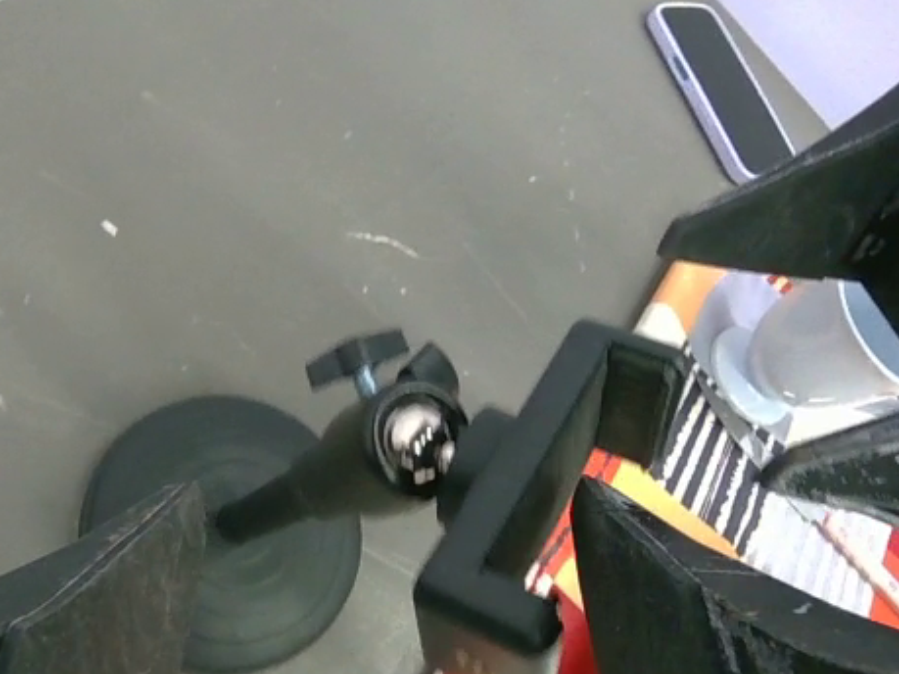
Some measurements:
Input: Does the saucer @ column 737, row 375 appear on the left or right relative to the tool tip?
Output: right
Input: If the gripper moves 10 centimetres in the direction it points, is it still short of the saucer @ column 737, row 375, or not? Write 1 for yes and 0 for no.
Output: 1
